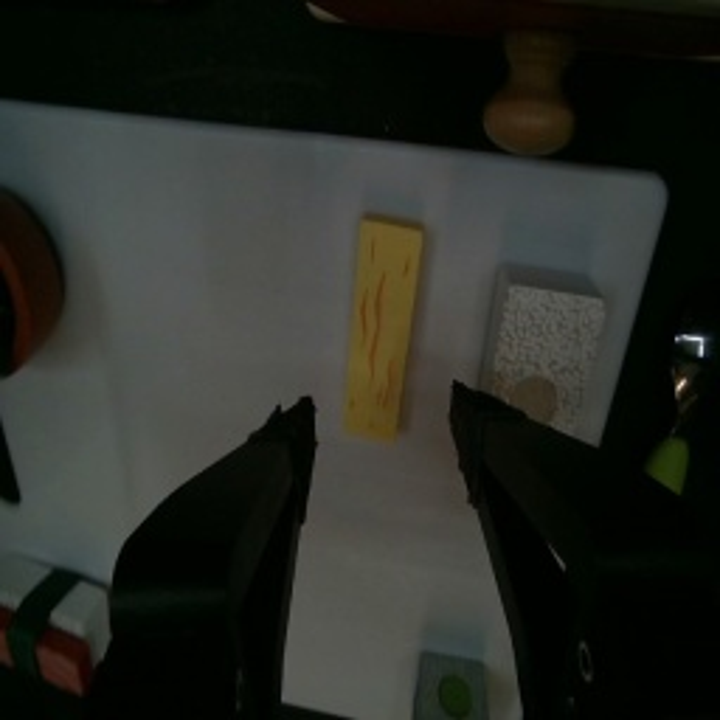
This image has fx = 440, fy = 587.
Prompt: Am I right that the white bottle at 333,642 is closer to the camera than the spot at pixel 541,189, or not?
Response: There isn't a white bottle in this view.

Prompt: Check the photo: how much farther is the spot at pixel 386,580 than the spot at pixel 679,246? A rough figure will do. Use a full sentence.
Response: Depth-wise, the spot at pixel 386,580 exceeds the spot at pixel 679,246 by 8 centimeters.

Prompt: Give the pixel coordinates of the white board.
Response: 198,254

